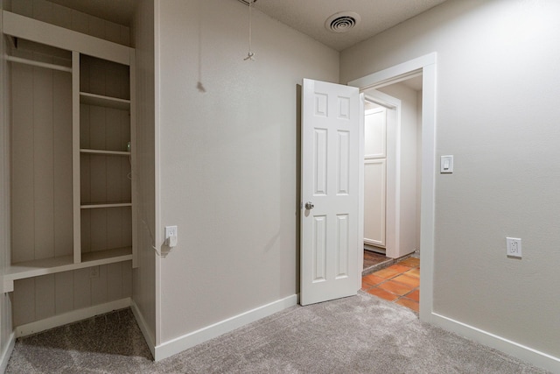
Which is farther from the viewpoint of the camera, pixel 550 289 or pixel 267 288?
pixel 267 288

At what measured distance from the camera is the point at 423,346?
1848mm

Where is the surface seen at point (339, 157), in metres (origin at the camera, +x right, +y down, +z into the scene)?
(0.58, -0.29, 2.54)

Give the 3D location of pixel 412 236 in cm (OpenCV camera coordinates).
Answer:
(205, 76, 404)

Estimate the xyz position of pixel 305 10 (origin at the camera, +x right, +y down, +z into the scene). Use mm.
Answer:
(215, -1466, 2172)

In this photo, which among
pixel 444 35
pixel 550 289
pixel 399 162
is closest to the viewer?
pixel 550 289

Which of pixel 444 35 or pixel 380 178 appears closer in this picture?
pixel 444 35

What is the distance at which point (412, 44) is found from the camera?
225 cm

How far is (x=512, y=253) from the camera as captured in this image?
176 centimetres

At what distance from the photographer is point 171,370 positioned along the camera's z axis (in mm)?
1595

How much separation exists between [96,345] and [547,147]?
3.25 metres

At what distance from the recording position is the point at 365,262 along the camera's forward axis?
3.62 m

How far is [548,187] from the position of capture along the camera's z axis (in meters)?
1.63

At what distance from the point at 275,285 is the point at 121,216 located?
5.07ft

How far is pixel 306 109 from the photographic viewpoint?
2367 millimetres

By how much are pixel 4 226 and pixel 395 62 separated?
125 inches

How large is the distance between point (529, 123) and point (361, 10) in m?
1.48

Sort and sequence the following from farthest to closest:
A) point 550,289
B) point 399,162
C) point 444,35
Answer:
1. point 399,162
2. point 444,35
3. point 550,289

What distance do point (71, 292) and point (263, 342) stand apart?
5.37ft

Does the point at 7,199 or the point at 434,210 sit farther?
the point at 434,210

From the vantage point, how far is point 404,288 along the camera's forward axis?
2.86m

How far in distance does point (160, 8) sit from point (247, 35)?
2.20ft

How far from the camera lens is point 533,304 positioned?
66.3 inches
